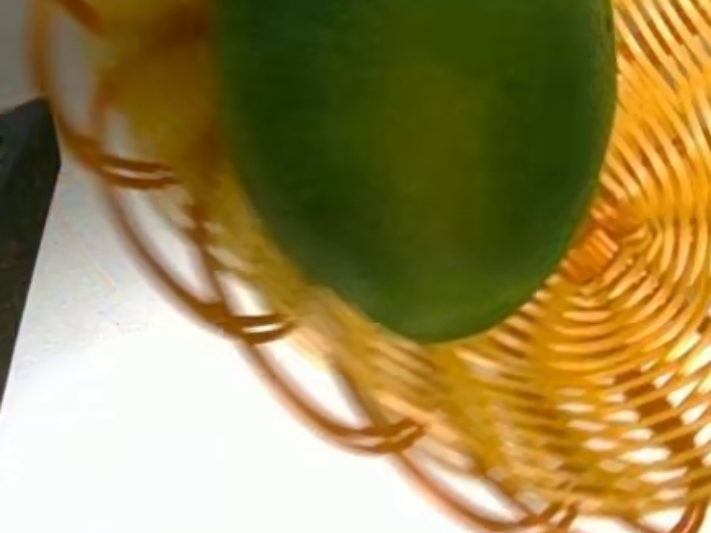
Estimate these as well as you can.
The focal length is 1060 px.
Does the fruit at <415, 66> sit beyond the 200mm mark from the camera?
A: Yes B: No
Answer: B
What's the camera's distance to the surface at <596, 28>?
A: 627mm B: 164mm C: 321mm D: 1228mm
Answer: B
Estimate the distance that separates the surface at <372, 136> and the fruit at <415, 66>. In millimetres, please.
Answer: 12mm
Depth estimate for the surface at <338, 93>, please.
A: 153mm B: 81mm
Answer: A
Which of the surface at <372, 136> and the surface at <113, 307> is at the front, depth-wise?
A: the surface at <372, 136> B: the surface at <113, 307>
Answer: A
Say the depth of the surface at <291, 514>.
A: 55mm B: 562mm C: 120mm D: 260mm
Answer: D
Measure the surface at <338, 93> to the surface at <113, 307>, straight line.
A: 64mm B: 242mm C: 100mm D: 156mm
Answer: C
